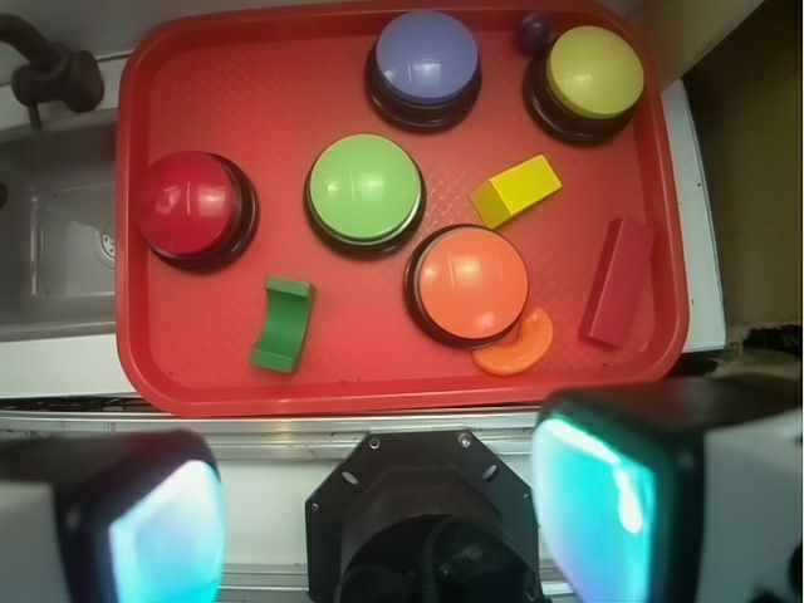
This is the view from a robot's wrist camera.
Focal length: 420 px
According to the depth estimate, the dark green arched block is 28 cm from the camera.
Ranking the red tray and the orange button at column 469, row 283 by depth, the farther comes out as the red tray.
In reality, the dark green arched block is 3 cm wide.
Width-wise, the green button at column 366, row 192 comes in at 8 cm.
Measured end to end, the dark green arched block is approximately 6 cm.
